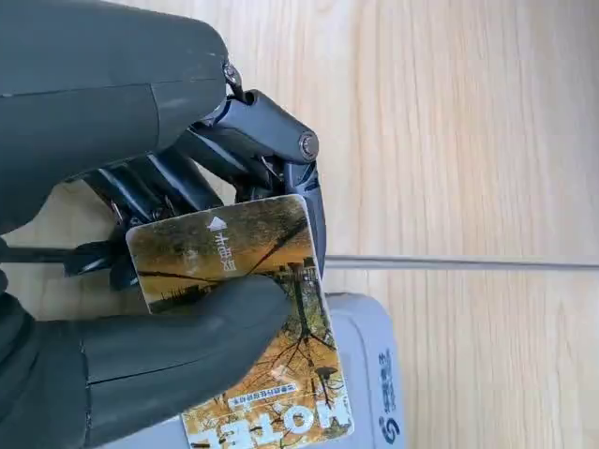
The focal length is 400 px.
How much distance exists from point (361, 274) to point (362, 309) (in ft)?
0.09

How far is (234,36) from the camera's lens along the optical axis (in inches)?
6.77

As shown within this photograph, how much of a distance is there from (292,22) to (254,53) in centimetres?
2.6

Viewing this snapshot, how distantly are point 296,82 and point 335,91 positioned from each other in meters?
0.02

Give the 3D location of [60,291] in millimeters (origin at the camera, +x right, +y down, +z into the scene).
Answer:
(-86, 24, 140)

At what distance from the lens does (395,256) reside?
19.1cm

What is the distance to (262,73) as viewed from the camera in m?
0.17

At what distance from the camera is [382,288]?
185 mm

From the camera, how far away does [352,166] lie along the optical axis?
18.8 centimetres

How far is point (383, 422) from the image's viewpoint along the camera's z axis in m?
0.15

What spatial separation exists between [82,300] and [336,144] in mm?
124

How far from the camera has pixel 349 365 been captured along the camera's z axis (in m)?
0.15

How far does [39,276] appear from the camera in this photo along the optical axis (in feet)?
0.45

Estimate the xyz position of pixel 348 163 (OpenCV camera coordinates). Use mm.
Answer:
(22, -28, 187)
